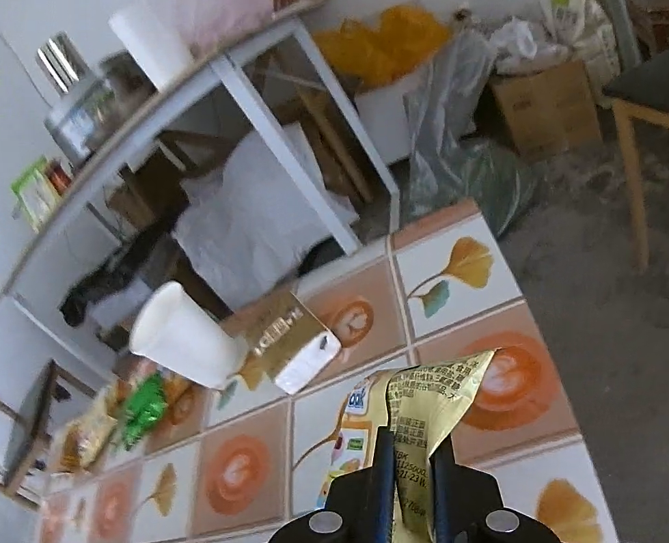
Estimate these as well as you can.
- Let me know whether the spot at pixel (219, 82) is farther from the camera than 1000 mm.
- No
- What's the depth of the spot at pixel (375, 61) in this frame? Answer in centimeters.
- ~134.3 cm
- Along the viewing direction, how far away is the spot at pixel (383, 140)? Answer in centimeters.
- ~139.8 cm
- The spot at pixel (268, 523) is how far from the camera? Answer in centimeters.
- ~22.8 cm
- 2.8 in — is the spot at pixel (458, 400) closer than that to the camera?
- No
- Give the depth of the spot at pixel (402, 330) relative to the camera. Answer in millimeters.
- ~282 mm
